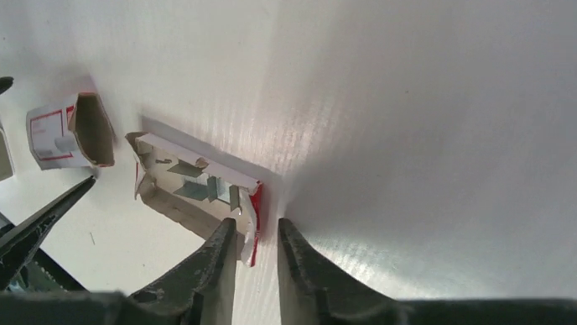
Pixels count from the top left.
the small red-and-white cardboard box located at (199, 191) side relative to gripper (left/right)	Left
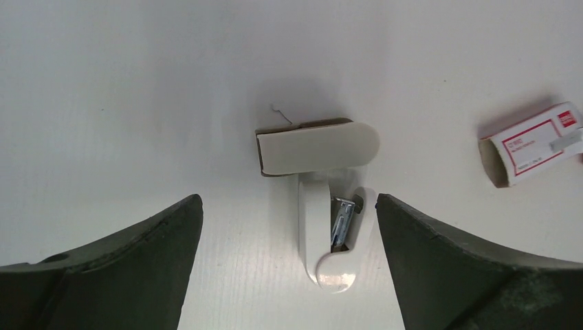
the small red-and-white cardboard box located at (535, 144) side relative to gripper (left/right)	Right
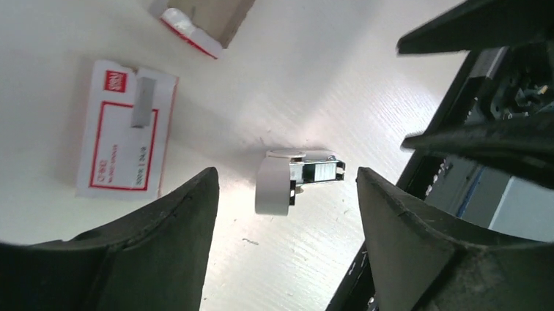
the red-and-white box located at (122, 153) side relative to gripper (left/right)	Left
